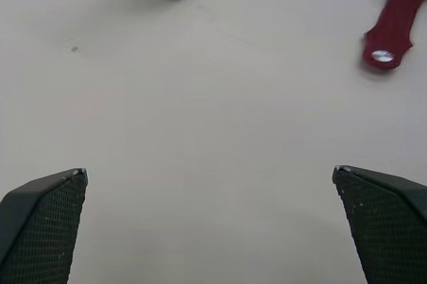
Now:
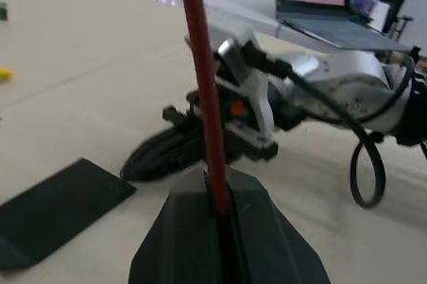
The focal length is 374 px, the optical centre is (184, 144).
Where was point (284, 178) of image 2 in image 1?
out of view
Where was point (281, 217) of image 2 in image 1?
on the gripper
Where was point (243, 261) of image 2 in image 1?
on the gripper
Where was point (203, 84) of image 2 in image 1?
moved
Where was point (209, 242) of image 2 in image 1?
on the gripper
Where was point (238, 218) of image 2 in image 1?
on the gripper
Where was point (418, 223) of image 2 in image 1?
out of view
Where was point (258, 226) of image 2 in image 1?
on the gripper
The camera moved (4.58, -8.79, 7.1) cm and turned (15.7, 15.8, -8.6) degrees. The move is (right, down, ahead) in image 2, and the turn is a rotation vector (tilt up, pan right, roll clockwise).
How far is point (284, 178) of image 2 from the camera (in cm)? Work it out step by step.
In image 1: out of view, so can't triangulate
Estimated depth ≈ 33.3 cm
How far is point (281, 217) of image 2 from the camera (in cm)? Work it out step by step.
In image 1: it moves with the camera, so can't triangulate
Estimated depth ≈ 7.0 cm
